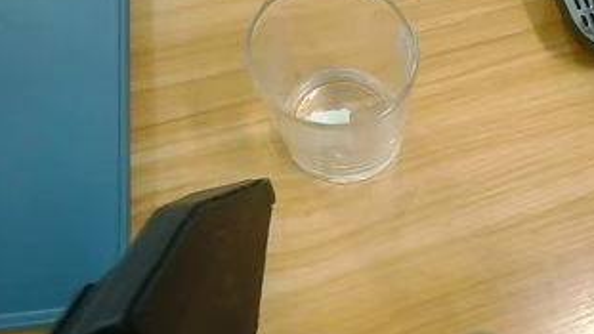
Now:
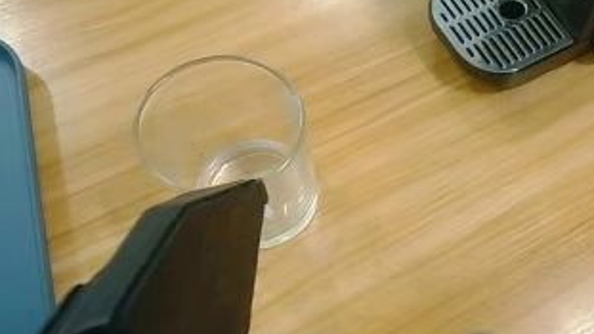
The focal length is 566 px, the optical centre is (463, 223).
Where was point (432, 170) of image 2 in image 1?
[519, 137]
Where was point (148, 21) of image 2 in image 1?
out of view
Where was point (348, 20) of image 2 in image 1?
out of view
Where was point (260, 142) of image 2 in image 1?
[356, 72]
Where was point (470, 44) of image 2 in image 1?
[586, 12]
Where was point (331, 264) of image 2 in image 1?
[402, 212]
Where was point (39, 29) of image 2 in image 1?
out of view
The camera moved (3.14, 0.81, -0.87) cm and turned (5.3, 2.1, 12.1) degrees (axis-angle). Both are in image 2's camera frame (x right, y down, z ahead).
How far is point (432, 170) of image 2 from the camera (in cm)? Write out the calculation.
Match in image 1: (519, 137)
Lens distortion: small
Without the rotation = (519, 137) rotated by (-5.3, -2.1, -12.1) degrees = (484, 182)
Parallax in x = 484 - 432 = 52 px
Pixels from centre = 484 - 463 = 21 px
Depth = (focal length * move right - pixels from centre * move ahead) / parallax = (566 * 3.14 - 21 * (-0.87)) / 52 = (1777.24 - (-18.27)) / 52 = 1795.51 / 52 = 34.5 cm
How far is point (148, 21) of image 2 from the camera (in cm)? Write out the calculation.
Match in image 1: out of view, so can't triangulate
Estimated depth ~ 36.0 cm
